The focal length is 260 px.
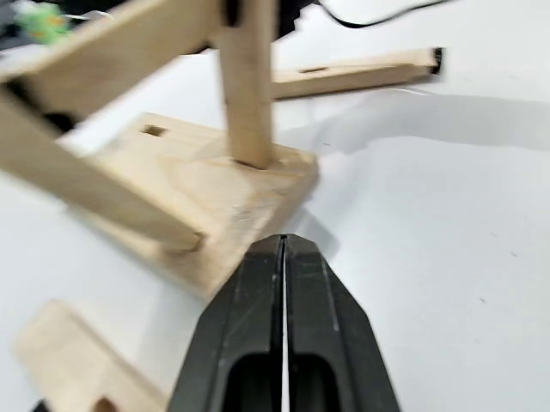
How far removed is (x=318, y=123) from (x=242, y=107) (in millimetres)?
118

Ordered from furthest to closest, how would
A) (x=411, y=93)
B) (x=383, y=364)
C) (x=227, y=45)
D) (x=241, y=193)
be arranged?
(x=411, y=93) → (x=241, y=193) → (x=227, y=45) → (x=383, y=364)

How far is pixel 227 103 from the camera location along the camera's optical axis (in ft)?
0.622

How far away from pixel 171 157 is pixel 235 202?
0.100 m

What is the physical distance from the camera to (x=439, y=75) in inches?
10.92

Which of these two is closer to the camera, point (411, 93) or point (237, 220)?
point (237, 220)

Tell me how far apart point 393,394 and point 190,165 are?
23.3 cm

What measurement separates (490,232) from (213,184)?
20.1cm

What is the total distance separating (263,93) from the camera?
0.177m

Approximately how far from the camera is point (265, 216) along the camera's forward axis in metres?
0.186

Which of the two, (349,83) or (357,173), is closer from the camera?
(357,173)

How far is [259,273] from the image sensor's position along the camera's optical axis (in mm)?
68

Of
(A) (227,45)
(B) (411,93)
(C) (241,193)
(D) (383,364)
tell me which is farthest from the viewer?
(B) (411,93)

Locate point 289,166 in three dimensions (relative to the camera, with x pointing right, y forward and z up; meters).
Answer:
(0.007, 0.212, 0.047)

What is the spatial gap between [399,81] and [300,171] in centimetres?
17.4

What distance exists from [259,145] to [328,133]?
0.095 meters

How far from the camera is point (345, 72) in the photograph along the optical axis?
0.932 feet

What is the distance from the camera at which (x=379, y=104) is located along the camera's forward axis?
273 millimetres

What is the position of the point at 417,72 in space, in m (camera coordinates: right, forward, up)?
(0.143, 0.273, 0.159)

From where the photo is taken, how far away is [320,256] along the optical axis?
7.4 centimetres

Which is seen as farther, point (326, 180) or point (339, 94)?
point (339, 94)

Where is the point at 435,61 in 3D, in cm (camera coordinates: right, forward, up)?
(16.1, 27.1, 17.0)

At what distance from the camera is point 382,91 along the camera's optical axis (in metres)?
0.285
